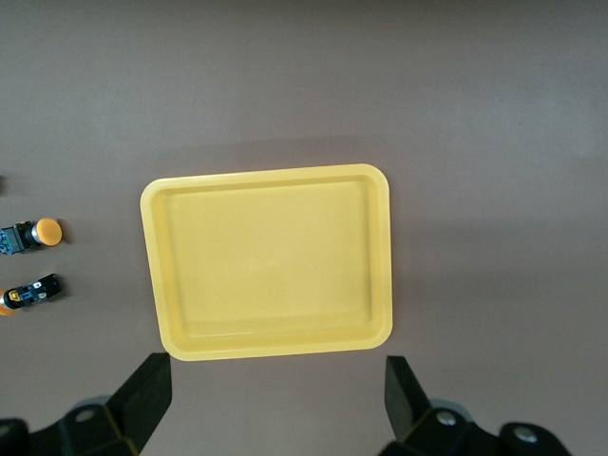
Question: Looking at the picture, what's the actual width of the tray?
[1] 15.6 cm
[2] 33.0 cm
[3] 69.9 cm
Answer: 2

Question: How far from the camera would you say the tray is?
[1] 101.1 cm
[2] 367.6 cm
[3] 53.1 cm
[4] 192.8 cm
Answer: 3

